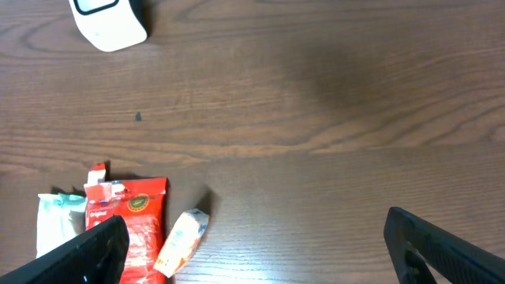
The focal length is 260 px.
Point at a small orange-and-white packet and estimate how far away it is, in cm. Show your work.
Pixel: (188, 229)
Endpoints: (169, 235), (195, 249)
Span in pixels = √((195 − 169)² + (249 − 235)²) = 30 px
Actual span ≈ 3.6 cm
Depth = focal length × actual span ÷ span in pixels = 260 × 3.6 ÷ 30 = 31.2 cm
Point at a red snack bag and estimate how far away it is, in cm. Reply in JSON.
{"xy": [127, 198], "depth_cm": 35.3}
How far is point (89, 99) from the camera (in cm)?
41.9
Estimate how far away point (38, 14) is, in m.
0.47
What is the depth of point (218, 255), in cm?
34.1
